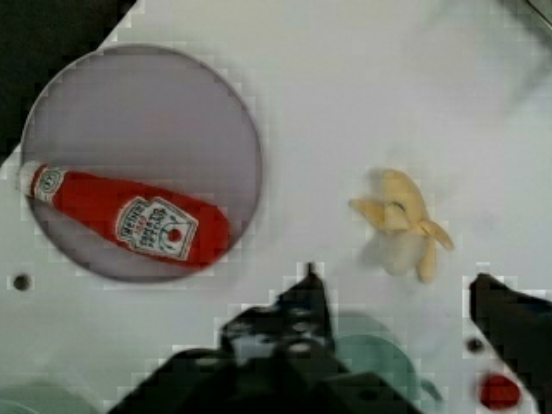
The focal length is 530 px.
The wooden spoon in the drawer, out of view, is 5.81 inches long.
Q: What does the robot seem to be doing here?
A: Possibly picking up or sorting tabletop items
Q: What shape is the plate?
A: Round
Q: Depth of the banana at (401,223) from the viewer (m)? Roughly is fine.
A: 0.56m
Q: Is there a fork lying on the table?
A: No, there isn't
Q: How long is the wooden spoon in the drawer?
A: 5.81 inches
